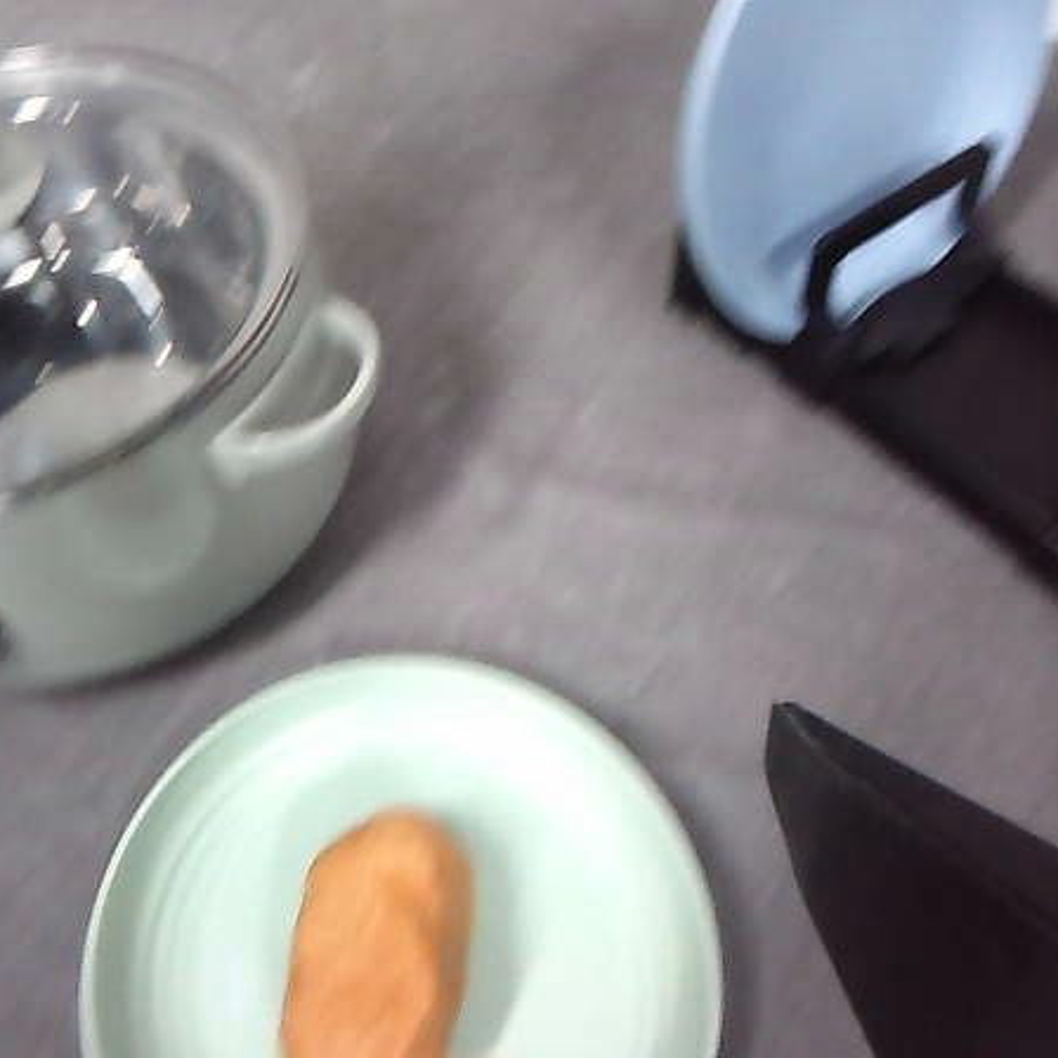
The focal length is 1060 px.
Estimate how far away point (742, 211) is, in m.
0.44
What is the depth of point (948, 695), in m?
0.39
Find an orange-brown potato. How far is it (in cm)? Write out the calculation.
Location: (386, 917)
Edge pixels: (296, 928), (467, 948)
Size in pixels = √((467 − 296)² + (948 − 928)²) = 172 px
Real size ≈ 5.4 cm
Distance from the camera = focal length × real size ÷ size in pixels = 1060 × 5.4 ÷ 172 = 33.3 cm
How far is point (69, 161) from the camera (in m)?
0.46
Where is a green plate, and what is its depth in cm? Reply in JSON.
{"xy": [596, 938], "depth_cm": 35.4}
